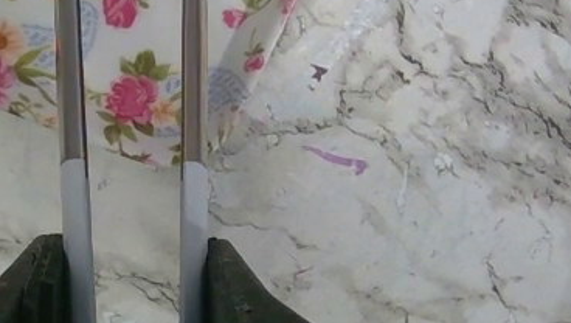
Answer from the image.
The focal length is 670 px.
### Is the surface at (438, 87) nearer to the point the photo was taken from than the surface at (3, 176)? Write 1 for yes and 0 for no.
0

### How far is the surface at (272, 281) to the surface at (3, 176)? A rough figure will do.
Roughly 110 mm.

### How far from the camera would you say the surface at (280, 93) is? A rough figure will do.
Roughly 241 mm.

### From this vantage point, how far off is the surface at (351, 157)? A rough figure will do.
Roughly 257 mm.

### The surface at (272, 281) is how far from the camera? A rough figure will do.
Roughly 266 mm.

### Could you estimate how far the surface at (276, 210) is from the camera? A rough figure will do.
Roughly 256 mm.

